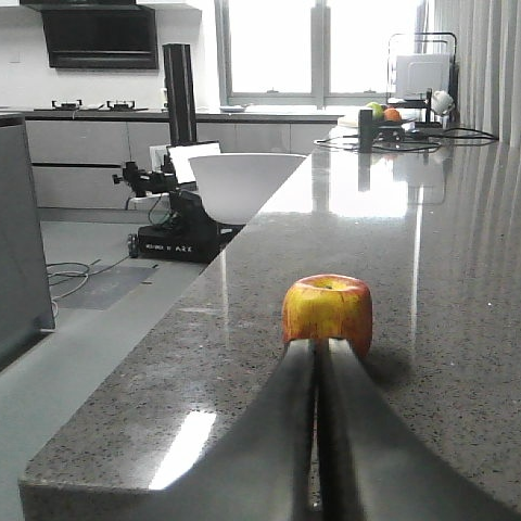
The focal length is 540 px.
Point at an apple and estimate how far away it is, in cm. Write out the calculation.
Pixel: (329, 313)
Endpoints: (282, 302), (373, 320)
Apparent size = √((373 - 282)² + (320 - 302)²) = 93 px
Actual size ≈ 6.5 cm
Depth = focal length · actual size / apparent size = 540 · 6.5 / 93 = 37.7 cm
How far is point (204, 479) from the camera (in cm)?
6.9
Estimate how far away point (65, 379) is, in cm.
202.5
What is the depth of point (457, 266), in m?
0.61
